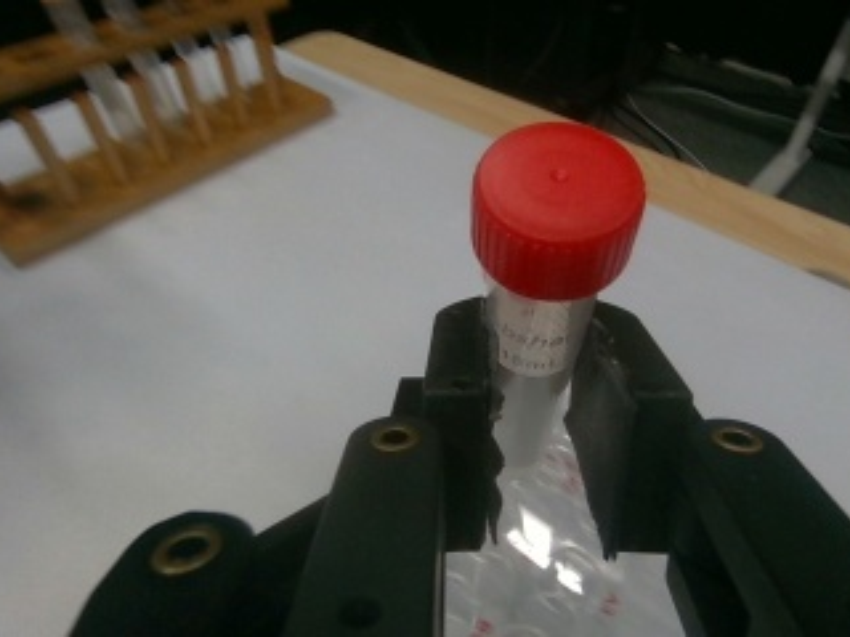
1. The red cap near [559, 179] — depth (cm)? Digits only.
6.3
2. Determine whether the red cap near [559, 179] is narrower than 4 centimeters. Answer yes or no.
Yes
